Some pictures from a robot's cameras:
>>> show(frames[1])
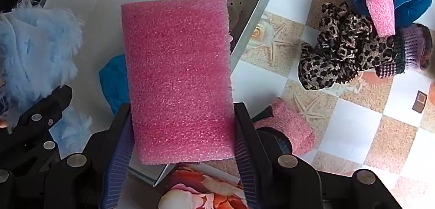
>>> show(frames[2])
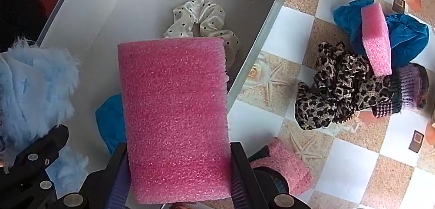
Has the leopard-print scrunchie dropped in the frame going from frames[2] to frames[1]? no
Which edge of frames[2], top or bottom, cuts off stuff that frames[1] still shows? bottom
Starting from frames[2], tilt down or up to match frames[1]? down
